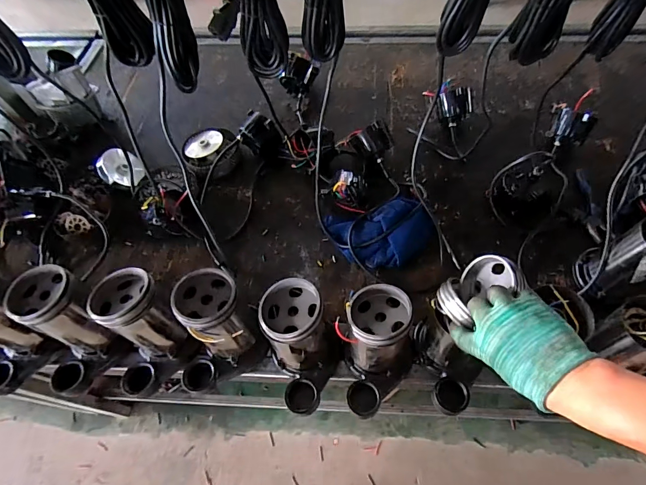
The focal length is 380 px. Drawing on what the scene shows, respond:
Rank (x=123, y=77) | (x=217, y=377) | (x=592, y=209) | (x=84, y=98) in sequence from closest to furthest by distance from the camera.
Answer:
(x=217, y=377) < (x=592, y=209) < (x=84, y=98) < (x=123, y=77)

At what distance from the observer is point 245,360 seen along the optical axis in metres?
0.66

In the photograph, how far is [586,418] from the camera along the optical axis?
1.120ft

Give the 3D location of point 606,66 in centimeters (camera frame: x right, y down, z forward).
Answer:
(79.1, -49.0, 99.9)

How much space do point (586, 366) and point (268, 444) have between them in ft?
3.95

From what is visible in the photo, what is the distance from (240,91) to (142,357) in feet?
2.49

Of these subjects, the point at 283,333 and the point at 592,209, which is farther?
the point at 592,209

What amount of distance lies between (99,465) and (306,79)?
1428 millimetres

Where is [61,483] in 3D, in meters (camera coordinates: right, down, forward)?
(-0.859, 0.795, 1.305)

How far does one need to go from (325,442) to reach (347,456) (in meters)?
0.09

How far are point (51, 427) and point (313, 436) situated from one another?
93.5 cm

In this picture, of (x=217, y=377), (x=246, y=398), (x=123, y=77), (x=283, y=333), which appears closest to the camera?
(x=283, y=333)

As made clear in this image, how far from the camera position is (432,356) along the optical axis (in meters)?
0.62

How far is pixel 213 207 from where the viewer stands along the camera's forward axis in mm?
868

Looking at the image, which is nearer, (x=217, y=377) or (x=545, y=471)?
(x=217, y=377)

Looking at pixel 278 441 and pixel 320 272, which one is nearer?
pixel 320 272

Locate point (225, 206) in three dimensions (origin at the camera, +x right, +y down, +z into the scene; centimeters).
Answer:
(-22.0, -8.3, 88.0)

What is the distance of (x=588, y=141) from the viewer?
0.87 meters

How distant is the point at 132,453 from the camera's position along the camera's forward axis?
52.95 inches

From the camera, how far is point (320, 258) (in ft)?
2.56

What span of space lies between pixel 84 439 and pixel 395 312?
4.553 ft

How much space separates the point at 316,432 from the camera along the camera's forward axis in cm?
131.6

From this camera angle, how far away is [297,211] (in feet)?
2.77
